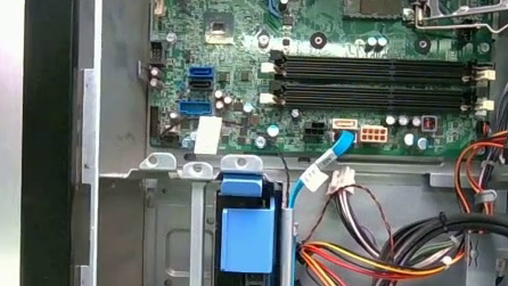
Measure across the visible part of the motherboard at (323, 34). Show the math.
Physical size ≈ 24.2 cm
Opposite edges: (150, 34), (491, 34)
Size in pixels = 491 - 150 = 341 px
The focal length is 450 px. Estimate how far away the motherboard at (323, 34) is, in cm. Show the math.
Depth = focal length * physical size / size in pixels = 450 * 24.2 / 341 = 31.9 cm
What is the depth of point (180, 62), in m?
0.320
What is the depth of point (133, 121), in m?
0.296
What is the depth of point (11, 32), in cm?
34.0
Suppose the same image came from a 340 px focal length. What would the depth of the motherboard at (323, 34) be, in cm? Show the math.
Depth = focal length * physical size / size in pixels = 340 * 24.2 / 341 = 24.1 cm
